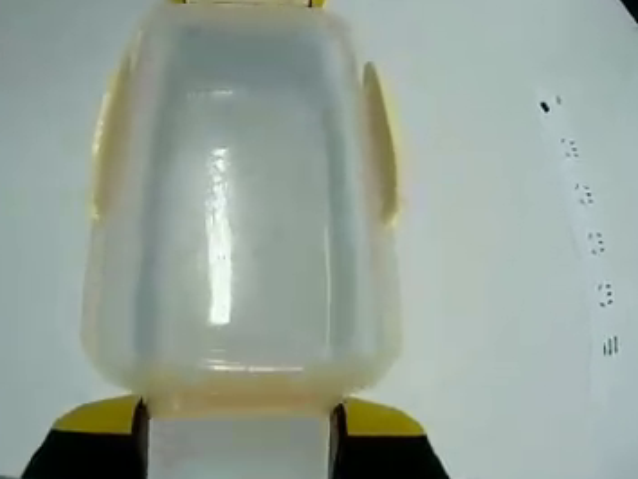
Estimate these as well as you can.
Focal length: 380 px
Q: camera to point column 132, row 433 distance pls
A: 7.7 centimetres
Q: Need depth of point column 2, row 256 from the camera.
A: 16.1 centimetres
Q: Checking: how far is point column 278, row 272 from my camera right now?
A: 18.6 centimetres
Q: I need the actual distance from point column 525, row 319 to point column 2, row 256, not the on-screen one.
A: 32.7 centimetres
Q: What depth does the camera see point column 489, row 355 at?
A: 21.1 centimetres
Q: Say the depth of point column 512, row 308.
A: 22.4 centimetres
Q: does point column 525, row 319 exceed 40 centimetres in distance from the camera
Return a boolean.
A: False
